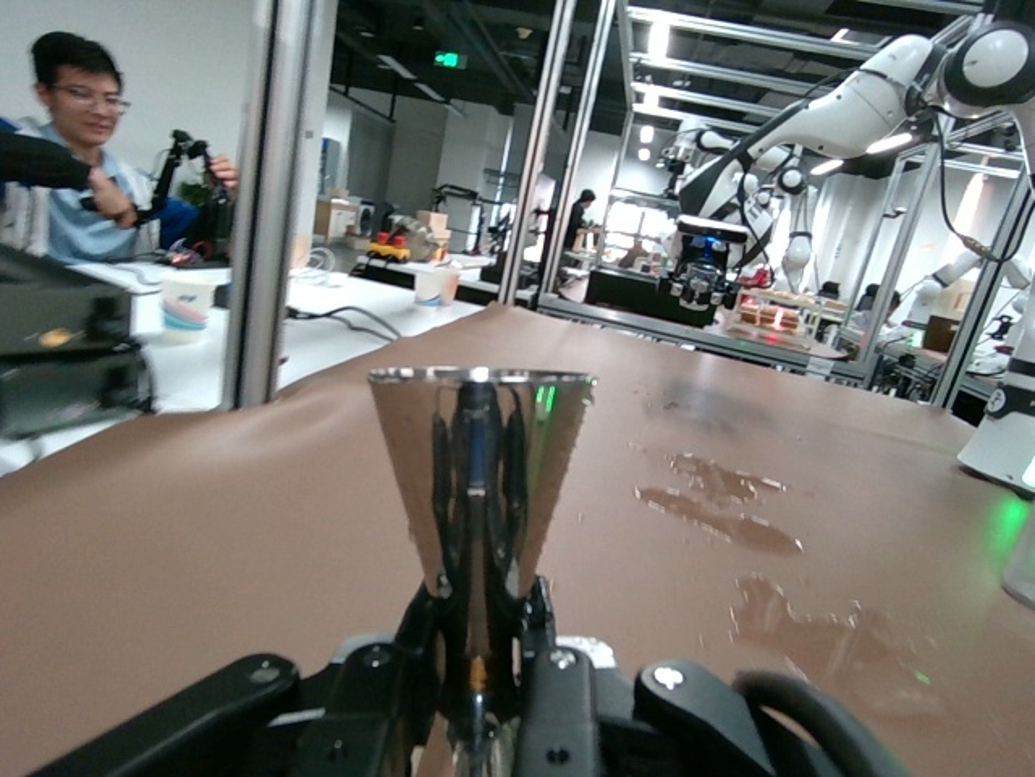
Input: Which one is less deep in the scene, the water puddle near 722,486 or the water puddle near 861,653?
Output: the water puddle near 861,653
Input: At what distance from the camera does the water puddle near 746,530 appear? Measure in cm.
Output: 59.8 cm
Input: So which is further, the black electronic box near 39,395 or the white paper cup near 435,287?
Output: the white paper cup
